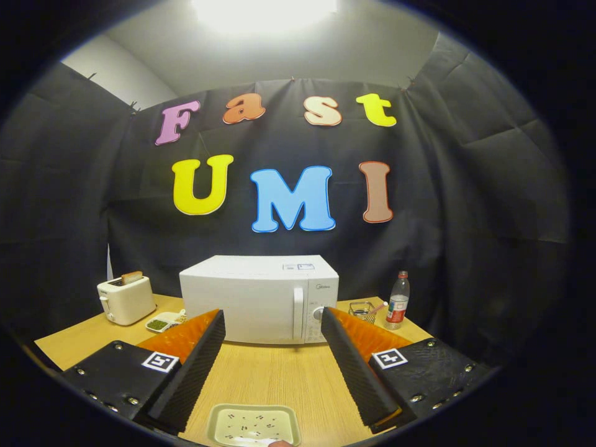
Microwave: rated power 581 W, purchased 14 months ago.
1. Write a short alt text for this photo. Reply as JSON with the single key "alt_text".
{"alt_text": "Wide-angle view past two gripper fingers of a wooden table with kitchen items, in front of a black curtain with colourful letters"}
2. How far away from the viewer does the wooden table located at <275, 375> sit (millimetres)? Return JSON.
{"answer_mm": 324}
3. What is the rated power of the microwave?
581 W
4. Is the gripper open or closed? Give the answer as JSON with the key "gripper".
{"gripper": "open"}
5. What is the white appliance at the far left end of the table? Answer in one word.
Toaster
